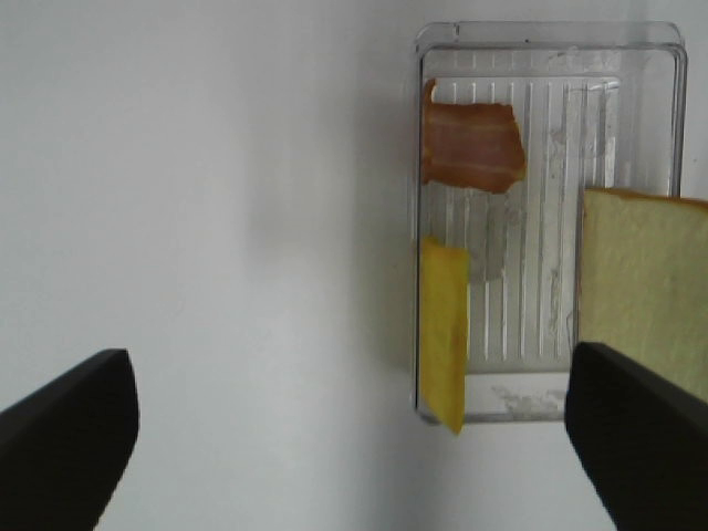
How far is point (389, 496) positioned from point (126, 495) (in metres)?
0.157

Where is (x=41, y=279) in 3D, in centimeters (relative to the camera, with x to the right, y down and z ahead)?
(-17.8, 2.2, 31.7)

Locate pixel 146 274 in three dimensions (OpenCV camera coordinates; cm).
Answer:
(-12.0, 1.9, 31.9)

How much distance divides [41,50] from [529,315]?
1.050 ft

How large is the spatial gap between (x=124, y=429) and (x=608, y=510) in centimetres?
9.8

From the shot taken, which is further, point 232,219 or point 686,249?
point 232,219

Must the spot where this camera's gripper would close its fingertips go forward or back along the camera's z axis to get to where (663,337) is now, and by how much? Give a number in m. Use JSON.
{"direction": "forward", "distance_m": 0.134}

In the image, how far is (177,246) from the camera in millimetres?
319

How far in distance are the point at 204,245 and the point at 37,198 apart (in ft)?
0.317

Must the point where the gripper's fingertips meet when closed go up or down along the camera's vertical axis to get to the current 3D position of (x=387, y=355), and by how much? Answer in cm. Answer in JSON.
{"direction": "down", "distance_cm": 3.7}

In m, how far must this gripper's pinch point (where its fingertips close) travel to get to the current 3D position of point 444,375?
0.144

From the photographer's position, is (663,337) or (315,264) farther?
(315,264)

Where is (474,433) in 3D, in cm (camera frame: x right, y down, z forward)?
(7.5, 11.7, 33.5)

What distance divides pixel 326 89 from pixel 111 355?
23.7 centimetres

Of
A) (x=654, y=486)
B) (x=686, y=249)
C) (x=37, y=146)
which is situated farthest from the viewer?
(x=37, y=146)

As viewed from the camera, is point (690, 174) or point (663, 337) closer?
point (663, 337)

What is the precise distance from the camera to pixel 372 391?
0.330 m

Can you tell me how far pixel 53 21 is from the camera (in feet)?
1.012

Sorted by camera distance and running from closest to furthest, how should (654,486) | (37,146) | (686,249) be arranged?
(654,486) → (686,249) → (37,146)

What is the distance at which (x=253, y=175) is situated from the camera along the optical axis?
319mm

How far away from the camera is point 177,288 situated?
0.321 metres

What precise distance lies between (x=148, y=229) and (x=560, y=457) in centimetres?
28.3

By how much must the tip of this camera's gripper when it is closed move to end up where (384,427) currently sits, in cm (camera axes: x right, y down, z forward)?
(2.0, 8.1, 21.2)

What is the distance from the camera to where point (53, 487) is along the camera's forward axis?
0.293 feet

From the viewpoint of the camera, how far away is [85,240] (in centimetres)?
31.7

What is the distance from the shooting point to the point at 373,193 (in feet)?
1.057

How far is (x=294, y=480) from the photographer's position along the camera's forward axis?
0.332 meters
